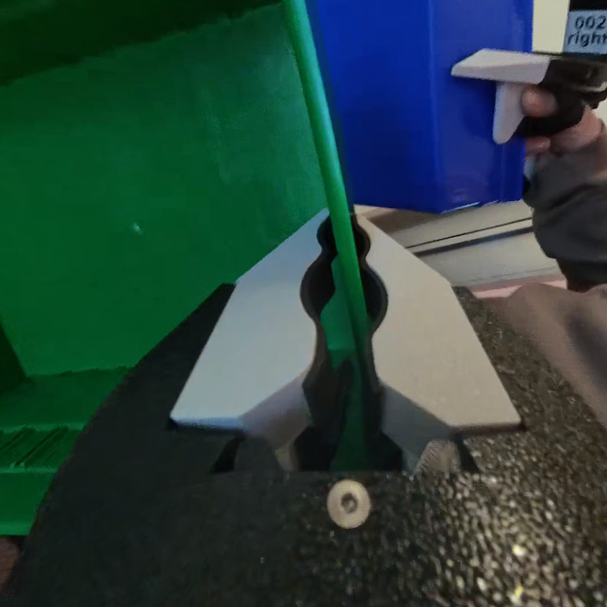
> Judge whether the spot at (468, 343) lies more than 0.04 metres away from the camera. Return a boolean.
true
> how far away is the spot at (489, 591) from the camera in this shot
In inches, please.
1.8 inches
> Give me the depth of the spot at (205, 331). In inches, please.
3.4 inches
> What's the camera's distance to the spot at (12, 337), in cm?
25.6 centimetres
